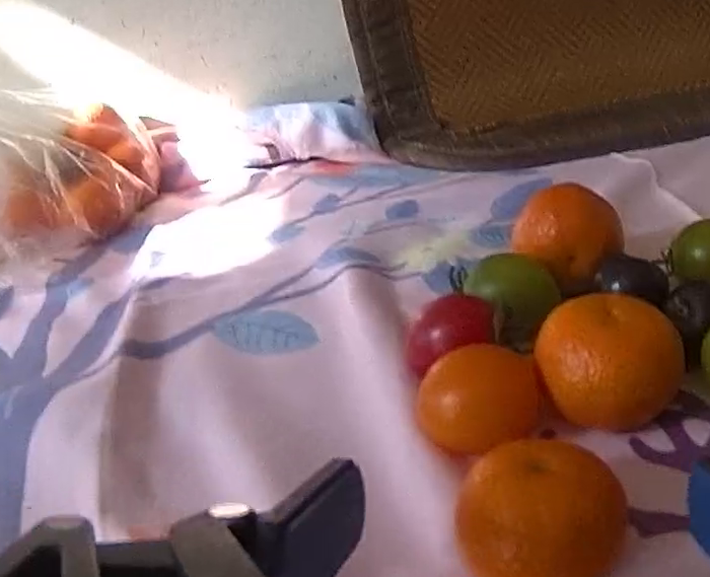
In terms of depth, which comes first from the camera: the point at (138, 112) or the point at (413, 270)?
the point at (413, 270)
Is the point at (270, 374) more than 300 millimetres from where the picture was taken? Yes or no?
no
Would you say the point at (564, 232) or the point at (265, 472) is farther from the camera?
the point at (564, 232)
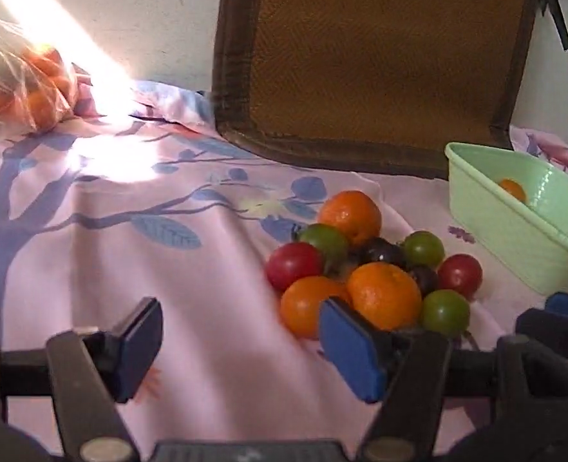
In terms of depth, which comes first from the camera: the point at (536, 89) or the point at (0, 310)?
the point at (0, 310)
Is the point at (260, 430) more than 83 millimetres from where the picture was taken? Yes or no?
yes
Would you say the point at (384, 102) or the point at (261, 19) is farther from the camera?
the point at (384, 102)
